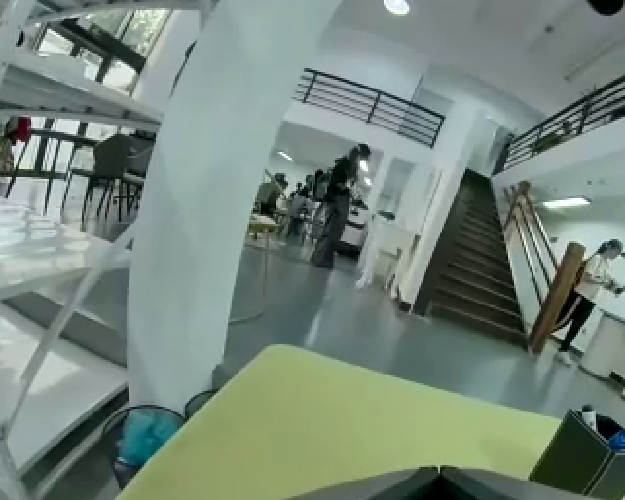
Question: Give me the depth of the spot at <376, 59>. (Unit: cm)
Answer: About 576 cm.

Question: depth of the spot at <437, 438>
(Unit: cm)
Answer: About 31 cm.

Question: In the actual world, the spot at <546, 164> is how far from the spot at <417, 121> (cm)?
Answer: About 295 cm.

